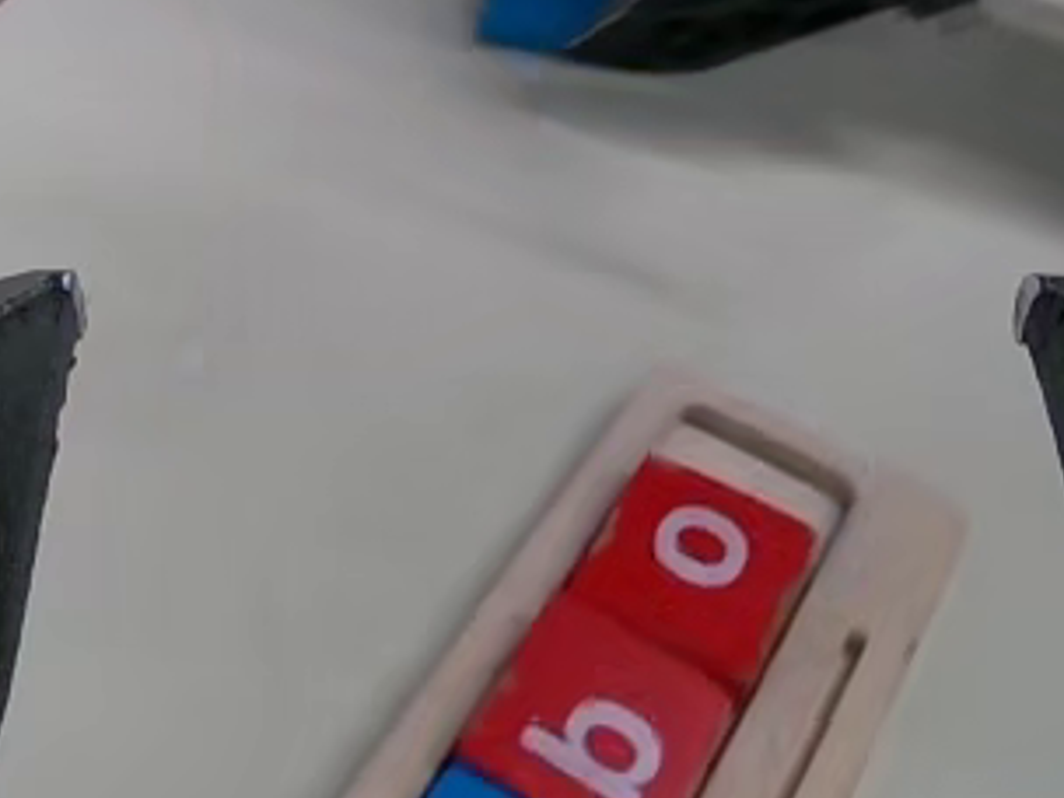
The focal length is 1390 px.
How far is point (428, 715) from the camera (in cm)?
20.1
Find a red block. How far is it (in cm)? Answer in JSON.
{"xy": [593, 726], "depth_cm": 19.8}
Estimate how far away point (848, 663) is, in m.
0.216
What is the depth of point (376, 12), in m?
0.308
